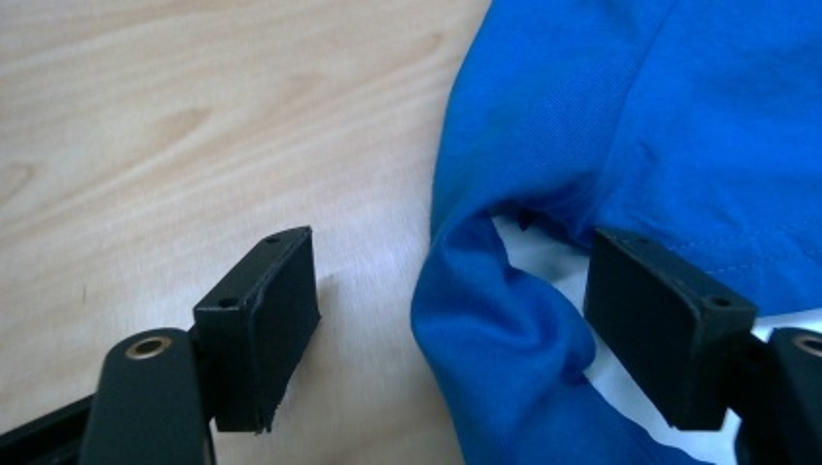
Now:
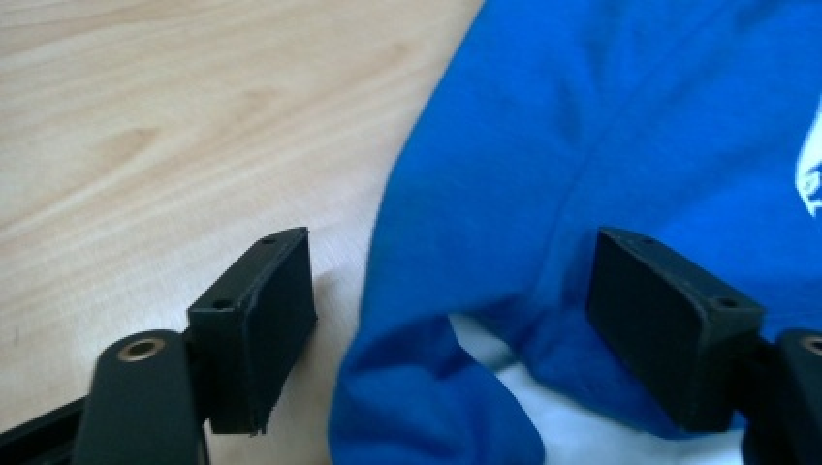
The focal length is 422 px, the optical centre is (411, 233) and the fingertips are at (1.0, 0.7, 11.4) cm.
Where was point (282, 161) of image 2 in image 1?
[327, 139]
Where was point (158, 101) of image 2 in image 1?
[210, 84]
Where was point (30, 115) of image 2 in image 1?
[92, 96]
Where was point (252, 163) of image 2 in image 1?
[299, 140]
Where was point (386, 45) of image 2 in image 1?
[424, 34]
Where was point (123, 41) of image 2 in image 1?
[175, 31]
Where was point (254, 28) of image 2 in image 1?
[299, 19]
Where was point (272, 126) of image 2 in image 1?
[317, 107]
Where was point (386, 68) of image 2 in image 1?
[425, 55]
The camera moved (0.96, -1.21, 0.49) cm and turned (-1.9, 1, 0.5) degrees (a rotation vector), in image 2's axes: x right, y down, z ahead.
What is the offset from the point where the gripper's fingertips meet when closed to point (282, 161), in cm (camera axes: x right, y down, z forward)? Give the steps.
In image 1: (327, 139)
Lens distortion: small
Without the rotation = (327, 139) rotated by (1.9, -1, -0.5) degrees = (318, 125)
Disparity in x = 318 - 282 = 36 px
Pixels from centre = 318 - 411 = -93 px
Depth = (focal length * move right - pixels from centre * move ahead) / disparity = (422 * 0.96 - (-93) * 0.49) / 36 = (405.12 - (-45.57)) / 36 = 450.69 / 36 = 12.5 cm
Right of the camera = (x - centre x) * depth / focal length = (282 - 411) * 12.5 / 422 = -3.8 cm
Down from the camera = (y - centre y) * depth / focal length = (161 - 233) * 12.5 / 422 = -2.1 cm
Offset = (right, down, depth) - fingertips = (-3.8, -2.1, 12.5) - (1.0, 0.7, 11.4) = (-4.8, -2.8, 1.1) cm
Between the fingers? no
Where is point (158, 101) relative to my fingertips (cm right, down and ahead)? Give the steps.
In image 1: (210, 84)
Lens distortion: small
Without the rotation = (210, 84) rotated by (1.9, -1, -0.5) degrees = (197, 69)
Disparity in x = 197 - 158 = 39 px
Pixels from centre = 197 - 411 = -214 px
Depth = (focal length * move right - pixels from centre * move ahead) / disparity = (422 * 0.96 - (-214) * 0.49) / 39 = (405.12 - (-104.86)) / 39 = 509.98 / 39 = 13.1 cm
Right of the camera = (x - centre x) * depth / focal length = (158 - 411) * 13.1 / 422 = -7.9 cm
Down from the camera = (y - centre y) * depth / focal length = (101 - 233) * 13.1 / 422 = -4.1 cm
Offset = (right, down, depth) - fingertips = (-7.9, -4.1, 13.1) - (1.0, 0.7, 11.4) = (-8.9, -4.8, 1.7) cm
Between the fingers? no
